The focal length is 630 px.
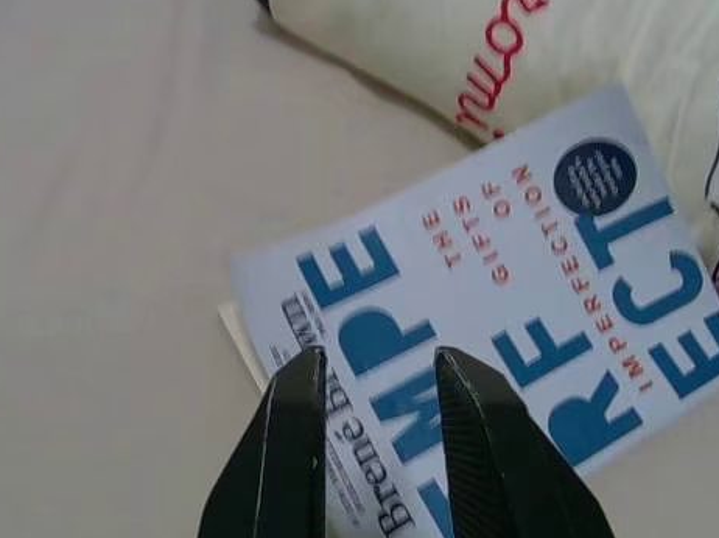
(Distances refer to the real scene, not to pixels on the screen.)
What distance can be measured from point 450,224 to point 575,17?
0.124m

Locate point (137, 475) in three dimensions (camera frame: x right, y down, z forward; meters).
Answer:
(-0.096, 0.089, 0.265)

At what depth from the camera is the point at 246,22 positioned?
43.2 centimetres

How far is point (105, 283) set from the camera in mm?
316

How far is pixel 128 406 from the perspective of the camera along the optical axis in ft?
0.923

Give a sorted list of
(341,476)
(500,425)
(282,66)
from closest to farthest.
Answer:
1. (500,425)
2. (341,476)
3. (282,66)

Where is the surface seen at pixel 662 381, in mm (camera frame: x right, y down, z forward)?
(134, 50, 282)

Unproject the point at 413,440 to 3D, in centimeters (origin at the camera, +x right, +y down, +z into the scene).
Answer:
(2.2, 7.0, 25.3)

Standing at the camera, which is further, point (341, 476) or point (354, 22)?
point (354, 22)

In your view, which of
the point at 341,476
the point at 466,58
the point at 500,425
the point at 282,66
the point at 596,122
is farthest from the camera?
the point at 282,66

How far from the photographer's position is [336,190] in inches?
13.73

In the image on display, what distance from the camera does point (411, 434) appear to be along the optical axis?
10.00 inches

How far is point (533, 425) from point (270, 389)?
38 millimetres

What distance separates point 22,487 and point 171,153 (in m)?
0.197

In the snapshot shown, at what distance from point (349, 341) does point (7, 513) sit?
0.164m

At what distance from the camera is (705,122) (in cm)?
28.7

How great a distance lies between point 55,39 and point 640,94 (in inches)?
14.65

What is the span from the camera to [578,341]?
280mm

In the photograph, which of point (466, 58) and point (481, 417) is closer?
point (481, 417)

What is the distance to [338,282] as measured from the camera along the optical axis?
0.268m

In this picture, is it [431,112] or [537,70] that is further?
[431,112]

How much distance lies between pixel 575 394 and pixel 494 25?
190 millimetres

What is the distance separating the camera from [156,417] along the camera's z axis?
27.9 centimetres
